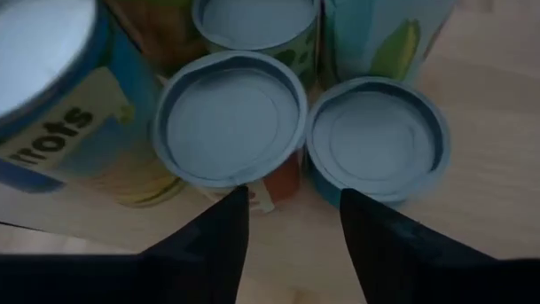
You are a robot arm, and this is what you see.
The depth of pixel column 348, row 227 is 3.9 inches.
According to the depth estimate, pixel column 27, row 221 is 6.8 inches from the camera.
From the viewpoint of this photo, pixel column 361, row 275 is 3.5 inches away.
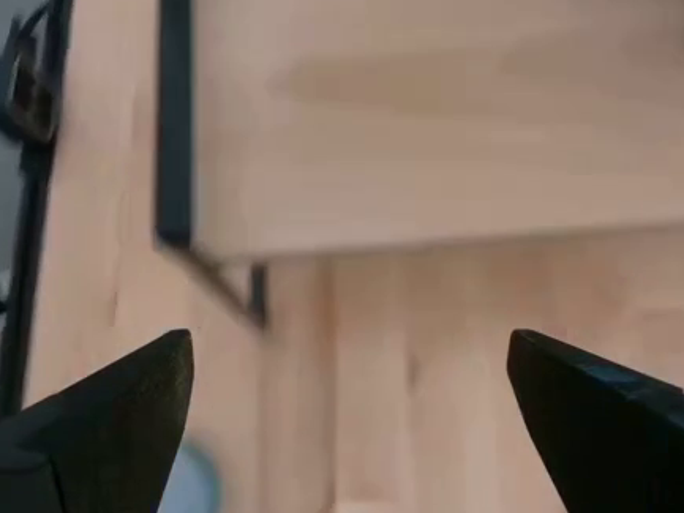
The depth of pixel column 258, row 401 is 12.1 inches.
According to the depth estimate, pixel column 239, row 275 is 13.0 inches from the camera.
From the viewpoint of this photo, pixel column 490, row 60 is 7.9 inches away.
